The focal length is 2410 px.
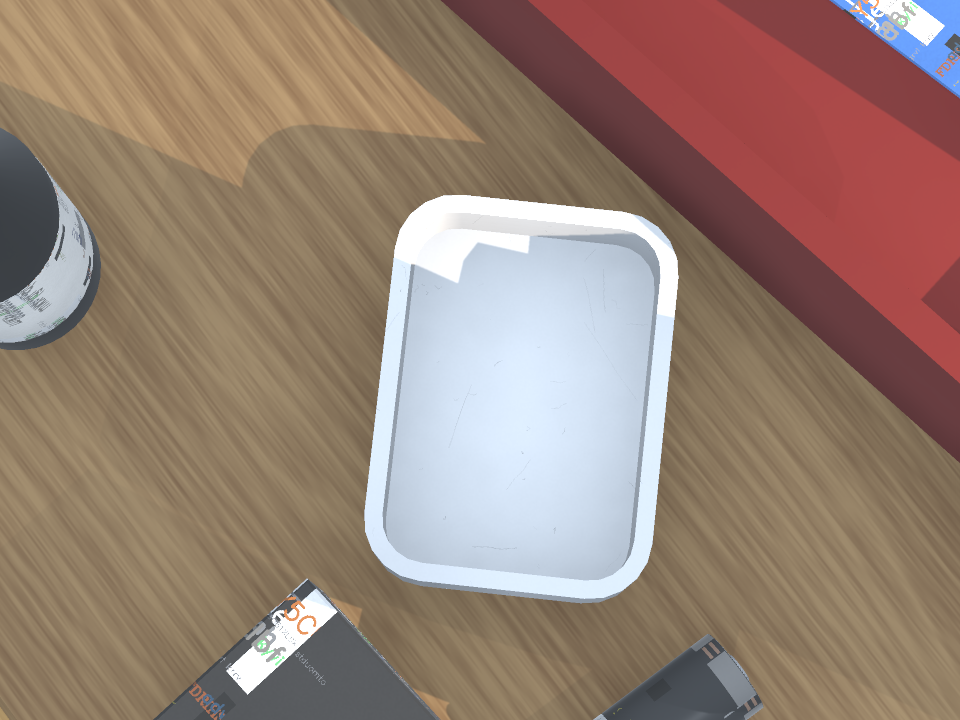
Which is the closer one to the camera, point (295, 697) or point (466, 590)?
point (295, 697)

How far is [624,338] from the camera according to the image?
28.02 inches

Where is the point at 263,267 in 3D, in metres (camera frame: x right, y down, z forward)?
(-0.065, -0.028, 0.718)

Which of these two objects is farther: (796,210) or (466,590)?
(466,590)

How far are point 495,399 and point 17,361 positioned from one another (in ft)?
0.47

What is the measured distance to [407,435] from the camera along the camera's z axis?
0.71 metres

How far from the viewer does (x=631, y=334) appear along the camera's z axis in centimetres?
71.2

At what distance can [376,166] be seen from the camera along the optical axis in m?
0.72

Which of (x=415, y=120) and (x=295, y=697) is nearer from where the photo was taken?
(x=295, y=697)

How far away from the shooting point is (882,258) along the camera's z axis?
71.5 centimetres

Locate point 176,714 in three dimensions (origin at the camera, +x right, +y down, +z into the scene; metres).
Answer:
(-0.079, 0.092, 0.624)

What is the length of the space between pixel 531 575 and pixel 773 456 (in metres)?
0.09

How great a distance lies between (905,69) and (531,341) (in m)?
0.14

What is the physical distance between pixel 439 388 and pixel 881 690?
156mm

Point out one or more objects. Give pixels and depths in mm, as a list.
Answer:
- tray (522,399): 709 mm

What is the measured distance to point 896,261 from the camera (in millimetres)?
715

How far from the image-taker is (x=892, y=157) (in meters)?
0.72

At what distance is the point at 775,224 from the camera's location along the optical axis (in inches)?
25.49
